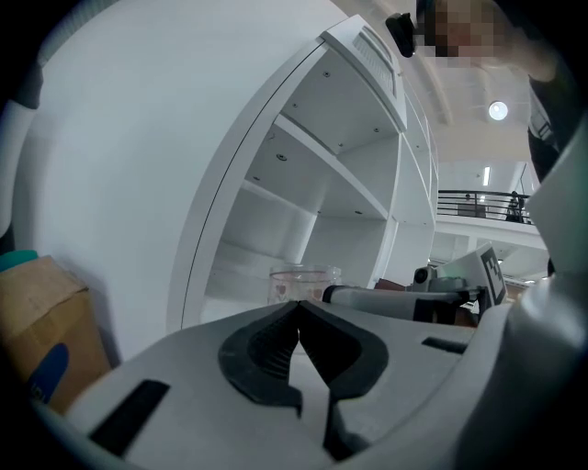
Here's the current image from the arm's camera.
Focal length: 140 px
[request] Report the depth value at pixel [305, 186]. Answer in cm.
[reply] 24.3 cm
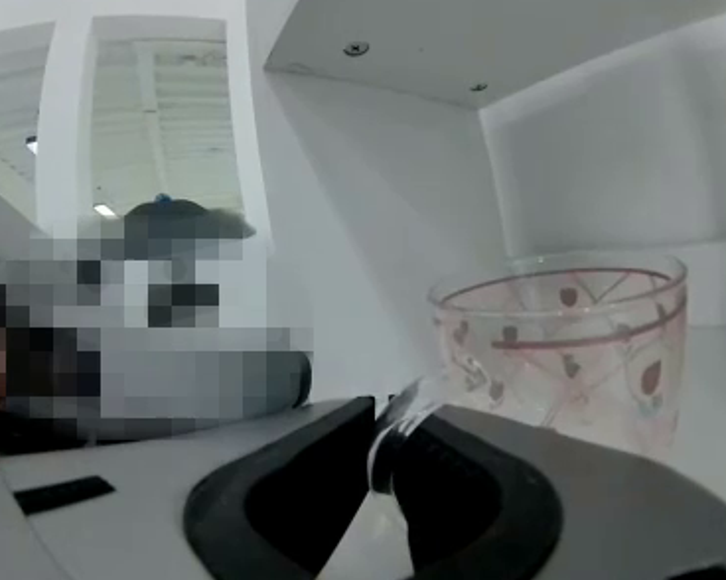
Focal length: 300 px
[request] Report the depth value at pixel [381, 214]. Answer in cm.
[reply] 20.1 cm
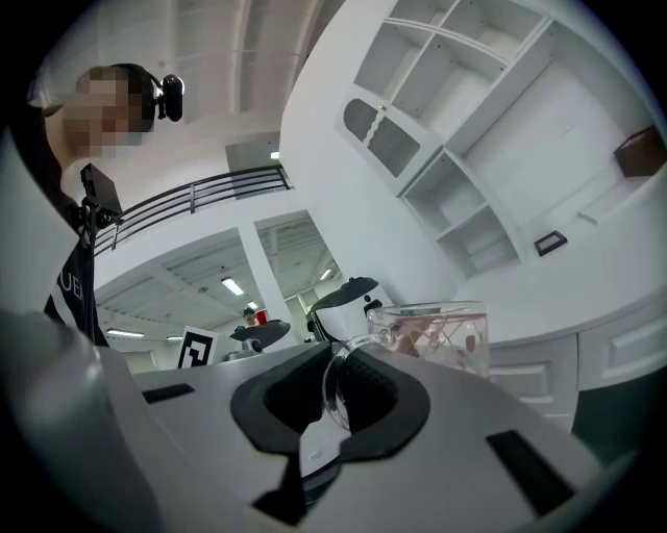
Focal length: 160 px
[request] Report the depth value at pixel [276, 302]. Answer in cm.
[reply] 160.9 cm
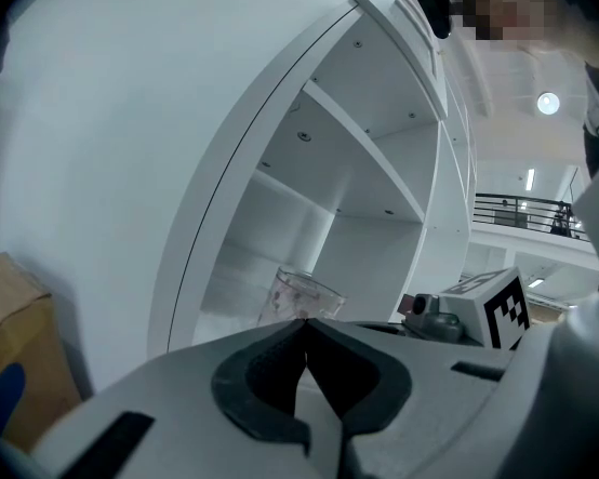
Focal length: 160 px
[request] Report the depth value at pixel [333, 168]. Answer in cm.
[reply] 19.8 cm
